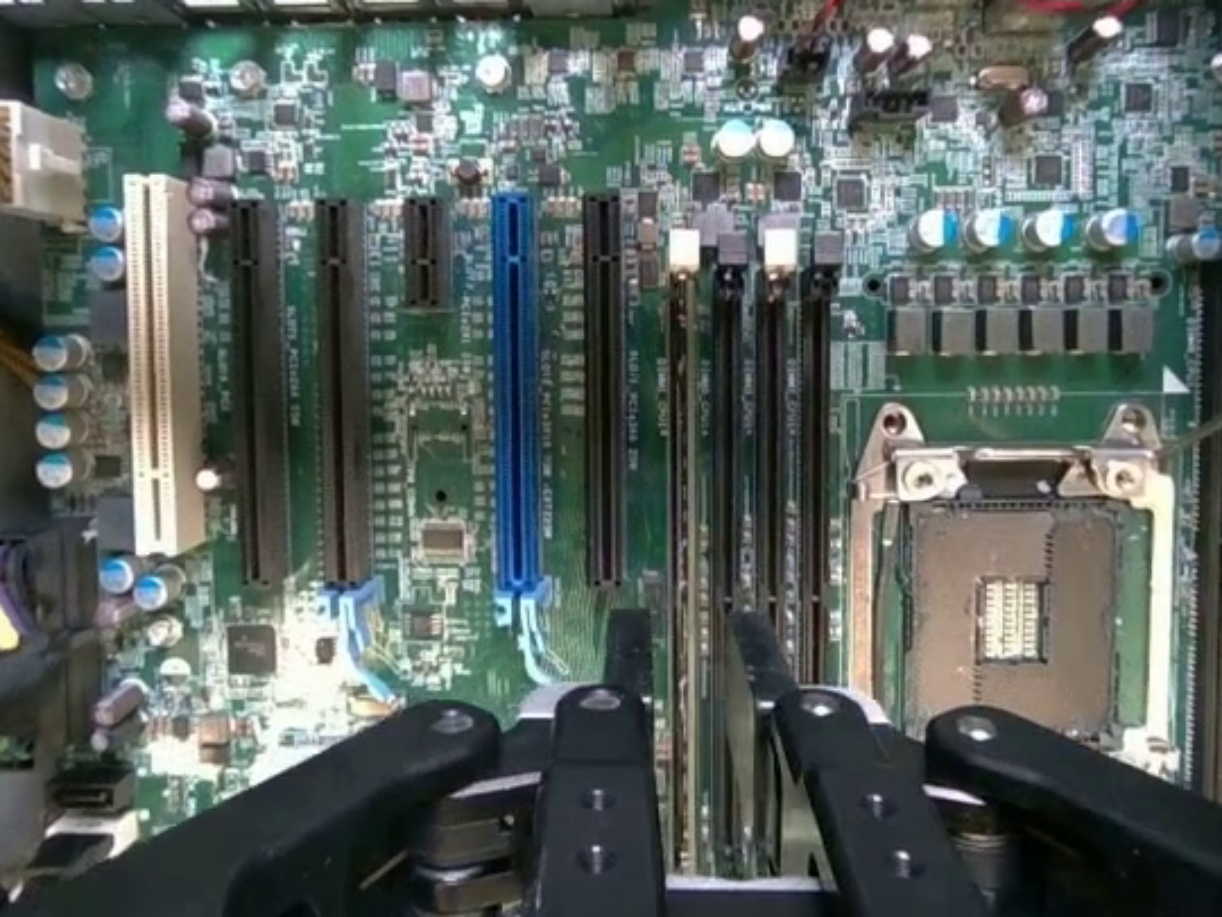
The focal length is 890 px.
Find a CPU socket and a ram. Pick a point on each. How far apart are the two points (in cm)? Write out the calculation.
CPU socket: pixel (1017, 614), depth ≈ 20.9 cm
Ram: pixel (682, 510), depth ≈ 20.9 cm
Gap in the image plane ≈ 8.3 cm
Depth gap = 20.9 - 20.9 = 0.0 cm
Total distance = √(gap in the image plane² + depth gap²) = √(8.3² + 0.0²) = 8.3 cm
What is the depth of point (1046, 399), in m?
0.207
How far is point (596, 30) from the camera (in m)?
0.207
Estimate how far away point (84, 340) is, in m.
0.210
